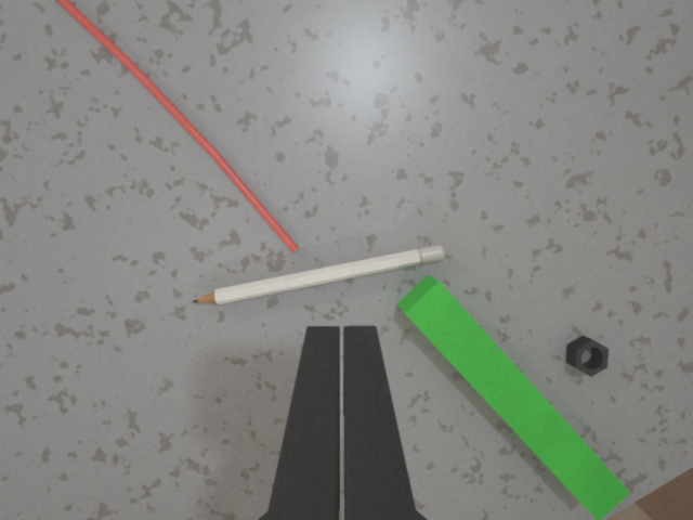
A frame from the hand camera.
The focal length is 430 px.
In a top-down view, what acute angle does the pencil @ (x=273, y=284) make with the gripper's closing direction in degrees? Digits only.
11
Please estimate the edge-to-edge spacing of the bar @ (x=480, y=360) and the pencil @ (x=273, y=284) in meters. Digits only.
0.006
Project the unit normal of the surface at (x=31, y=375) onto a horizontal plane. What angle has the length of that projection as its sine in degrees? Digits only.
0
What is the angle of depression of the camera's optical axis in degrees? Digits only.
83
